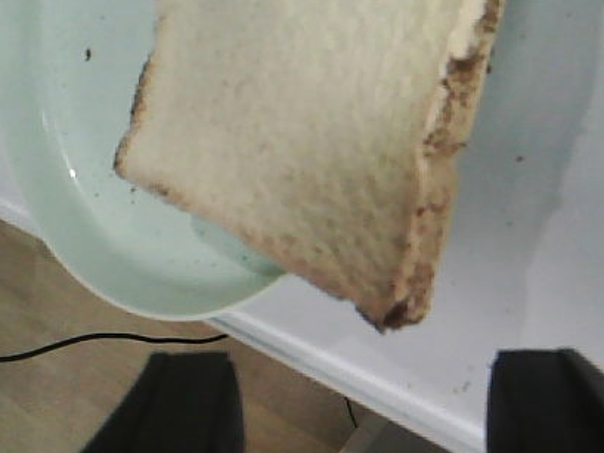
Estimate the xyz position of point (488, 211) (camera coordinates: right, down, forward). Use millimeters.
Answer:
(49, -4, 190)

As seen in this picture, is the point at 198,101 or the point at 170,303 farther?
the point at 170,303

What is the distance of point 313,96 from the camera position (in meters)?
0.174

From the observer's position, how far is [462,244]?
195mm

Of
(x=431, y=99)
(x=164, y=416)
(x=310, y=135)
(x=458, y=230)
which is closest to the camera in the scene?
(x=164, y=416)

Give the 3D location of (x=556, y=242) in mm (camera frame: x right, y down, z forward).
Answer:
(64, 4, 180)

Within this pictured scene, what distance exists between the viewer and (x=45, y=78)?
29.4 cm

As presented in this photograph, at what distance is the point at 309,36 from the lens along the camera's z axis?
17.5 cm

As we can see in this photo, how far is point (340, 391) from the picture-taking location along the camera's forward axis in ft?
0.729

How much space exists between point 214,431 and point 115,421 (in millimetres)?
13

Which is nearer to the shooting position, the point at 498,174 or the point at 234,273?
the point at 498,174

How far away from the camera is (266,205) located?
0.185 metres

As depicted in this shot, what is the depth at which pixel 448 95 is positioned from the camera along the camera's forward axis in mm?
153

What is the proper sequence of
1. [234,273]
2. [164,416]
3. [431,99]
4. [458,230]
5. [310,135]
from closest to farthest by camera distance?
[164,416], [431,99], [310,135], [458,230], [234,273]

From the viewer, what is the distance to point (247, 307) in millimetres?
240

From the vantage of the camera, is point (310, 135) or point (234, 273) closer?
point (310, 135)

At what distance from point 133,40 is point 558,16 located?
0.501 feet

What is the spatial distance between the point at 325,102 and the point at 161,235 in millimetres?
109

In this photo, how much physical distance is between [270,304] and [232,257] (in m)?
0.020

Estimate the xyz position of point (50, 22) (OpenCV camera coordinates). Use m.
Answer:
(-0.098, -0.080, 0.292)

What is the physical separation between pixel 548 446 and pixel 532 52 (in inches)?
4.71

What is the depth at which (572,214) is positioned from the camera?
177 millimetres

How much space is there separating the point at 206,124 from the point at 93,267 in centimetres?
9.5
